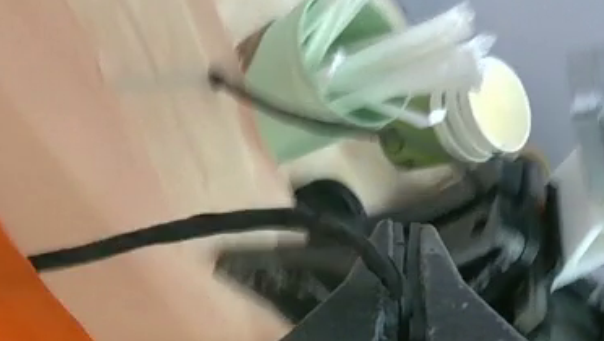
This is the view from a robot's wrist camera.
The distance from the camera to the spot at pixel x=364, y=98 is 52.0 cm.
The Euclidean distance from the spot at pixel x=393, y=185 to the spot at pixel x=518, y=284 measures 48.4 cm.
Seen from the camera, the spot at pixel x=327, y=69 lies at a depth of 52.6 cm.
Seen from the camera, the spot at pixel x=582, y=46 lies at a depth of 73.7 cm.
Taking depth into account, the spot at pixel x=455, y=307 and the spot at pixel x=364, y=98 are 43.4 cm apart.
